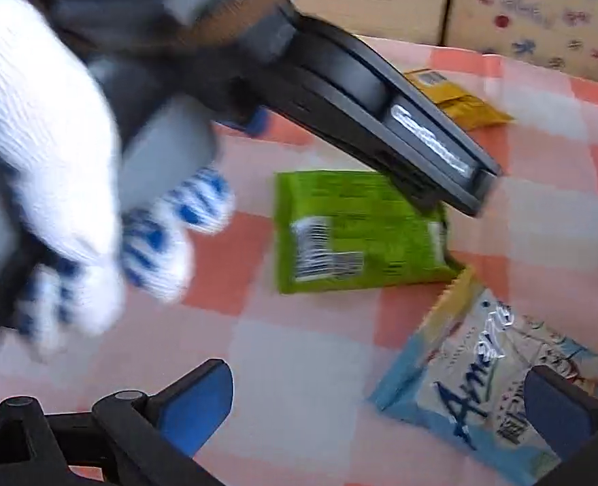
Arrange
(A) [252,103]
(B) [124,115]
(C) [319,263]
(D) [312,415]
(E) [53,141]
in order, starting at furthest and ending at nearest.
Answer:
(C) [319,263], (D) [312,415], (A) [252,103], (B) [124,115], (E) [53,141]

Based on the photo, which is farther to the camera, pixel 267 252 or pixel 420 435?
pixel 267 252

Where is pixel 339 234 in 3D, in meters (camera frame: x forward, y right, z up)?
(0.214, 0.017, 0.004)

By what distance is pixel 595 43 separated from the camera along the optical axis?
31.5 centimetres

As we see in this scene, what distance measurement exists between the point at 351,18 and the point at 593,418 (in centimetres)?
35.6

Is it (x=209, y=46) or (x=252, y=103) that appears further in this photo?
(x=252, y=103)

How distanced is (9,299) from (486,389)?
0.497 feet

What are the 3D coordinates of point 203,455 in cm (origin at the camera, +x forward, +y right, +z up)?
(17.0, -3.6, -7.6)

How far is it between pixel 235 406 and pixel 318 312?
0.169 feet

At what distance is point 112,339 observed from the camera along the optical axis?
0.659 feet

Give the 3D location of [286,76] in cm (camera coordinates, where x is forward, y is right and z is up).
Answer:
(11.9, -0.4, 4.0)

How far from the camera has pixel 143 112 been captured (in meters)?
0.134

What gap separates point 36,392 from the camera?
0.186 metres

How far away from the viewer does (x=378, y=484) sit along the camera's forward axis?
15.9 centimetres

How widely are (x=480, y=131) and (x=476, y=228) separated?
0.077 metres

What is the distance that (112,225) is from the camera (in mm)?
115

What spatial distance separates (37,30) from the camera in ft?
0.288

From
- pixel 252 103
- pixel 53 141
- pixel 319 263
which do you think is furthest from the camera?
pixel 319 263

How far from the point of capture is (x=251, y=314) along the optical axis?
206 mm

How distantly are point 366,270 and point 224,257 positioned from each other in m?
0.064

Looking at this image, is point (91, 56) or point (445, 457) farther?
point (445, 457)

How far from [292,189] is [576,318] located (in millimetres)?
142

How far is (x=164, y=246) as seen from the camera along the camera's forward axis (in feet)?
0.455
